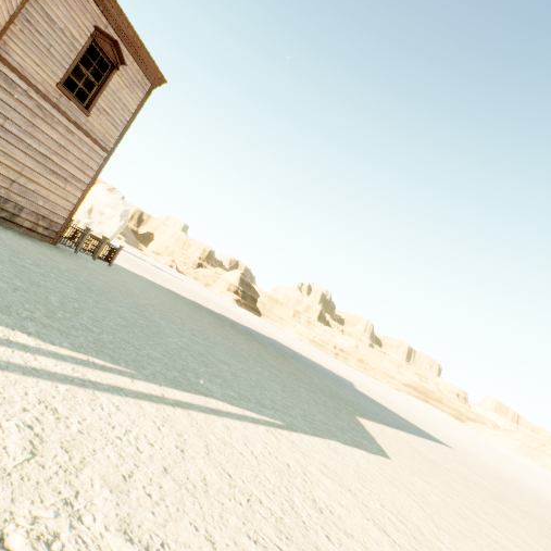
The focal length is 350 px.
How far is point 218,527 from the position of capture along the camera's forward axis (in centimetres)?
213

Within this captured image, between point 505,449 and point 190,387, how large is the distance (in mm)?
68908

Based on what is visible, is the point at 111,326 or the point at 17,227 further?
the point at 17,227

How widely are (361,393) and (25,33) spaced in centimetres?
1967

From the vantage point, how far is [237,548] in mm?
2040

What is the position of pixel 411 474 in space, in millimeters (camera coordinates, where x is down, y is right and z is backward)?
(3603, 2457, -6304)

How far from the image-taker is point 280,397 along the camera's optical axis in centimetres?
693

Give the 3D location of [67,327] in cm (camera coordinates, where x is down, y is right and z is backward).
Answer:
(64, -256, -429)

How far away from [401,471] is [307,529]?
4.32m

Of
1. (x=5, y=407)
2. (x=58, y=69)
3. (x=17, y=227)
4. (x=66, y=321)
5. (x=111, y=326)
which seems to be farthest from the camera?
(x=17, y=227)

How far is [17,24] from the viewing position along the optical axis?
824 cm

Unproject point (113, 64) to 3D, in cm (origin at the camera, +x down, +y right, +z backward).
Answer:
(-657, -505, -1082)

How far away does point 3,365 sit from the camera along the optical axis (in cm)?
265

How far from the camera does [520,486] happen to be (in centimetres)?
1503

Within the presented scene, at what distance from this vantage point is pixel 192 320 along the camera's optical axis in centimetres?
1178

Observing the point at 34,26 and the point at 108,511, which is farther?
the point at 34,26

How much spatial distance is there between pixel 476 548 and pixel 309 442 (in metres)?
2.29

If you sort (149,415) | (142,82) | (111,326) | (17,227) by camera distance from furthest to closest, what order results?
(142,82) > (17,227) > (111,326) > (149,415)

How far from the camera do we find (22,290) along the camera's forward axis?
479 cm

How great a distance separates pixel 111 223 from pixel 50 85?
40087 mm

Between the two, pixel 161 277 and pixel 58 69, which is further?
pixel 161 277

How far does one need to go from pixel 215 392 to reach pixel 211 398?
1.12ft

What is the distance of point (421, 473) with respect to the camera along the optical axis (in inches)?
270
